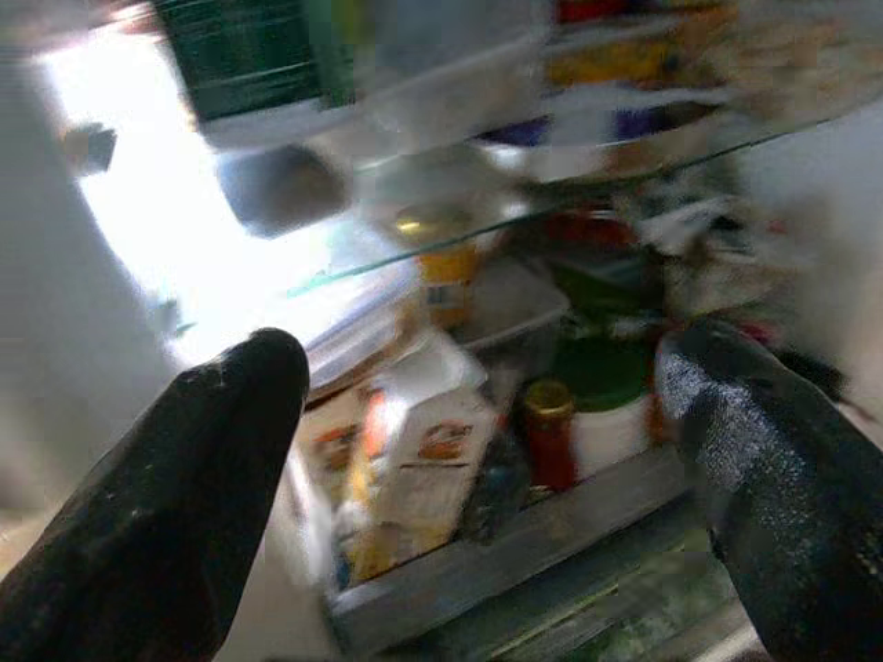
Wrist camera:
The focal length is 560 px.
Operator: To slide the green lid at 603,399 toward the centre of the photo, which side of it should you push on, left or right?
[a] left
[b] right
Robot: b
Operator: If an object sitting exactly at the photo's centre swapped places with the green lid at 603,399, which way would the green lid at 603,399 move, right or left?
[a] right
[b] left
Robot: b
